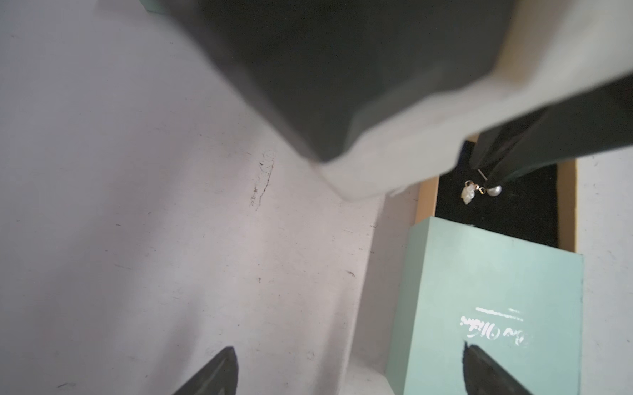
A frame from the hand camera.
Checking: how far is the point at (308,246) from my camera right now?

15.3 centimetres.

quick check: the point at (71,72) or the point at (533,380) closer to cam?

The point at (533,380).

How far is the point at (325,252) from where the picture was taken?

15.3 centimetres.

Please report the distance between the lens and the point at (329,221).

15.7 centimetres.

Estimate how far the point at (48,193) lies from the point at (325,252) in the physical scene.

17.6 centimetres.

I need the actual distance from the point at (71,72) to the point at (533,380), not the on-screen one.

32.2 centimetres.

